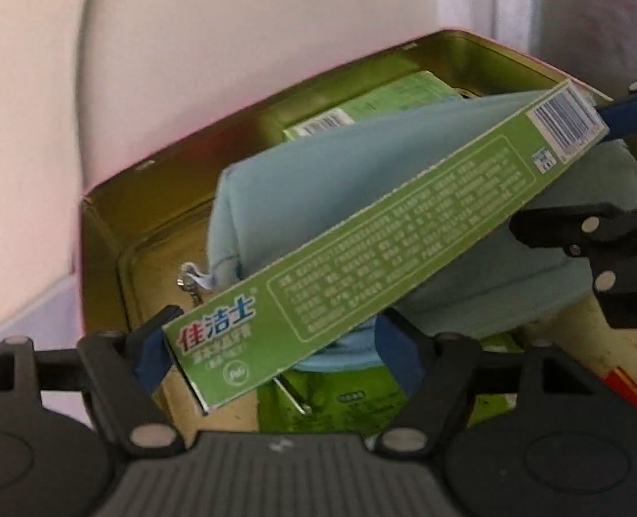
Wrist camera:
Compared with the surface at (257, 316), is the surface at (125, 223) closer to the camera?
no
closer to camera: the long green toothpaste box seen at (380, 242) or the open gold tin seen at (101, 248)?
long green toothpaste box
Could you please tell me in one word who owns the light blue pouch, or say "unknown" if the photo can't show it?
Unknown
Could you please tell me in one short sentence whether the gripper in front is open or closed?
The gripper in front is open, with its two fingers apart.
how about the surface at (331, 14), is it farther than 7 inches from the camera
yes
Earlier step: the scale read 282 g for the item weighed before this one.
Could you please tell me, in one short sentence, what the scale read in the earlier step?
The scale read 282 g in the earlier step.
Find the distance between the open gold tin seen at (101, 248) and the long green toothpaste box seen at (380, 242). I need it in inches. Number only.
6.8
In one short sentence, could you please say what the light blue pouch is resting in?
The light blue pouch is resting in an open, gold-coloured metal tin.
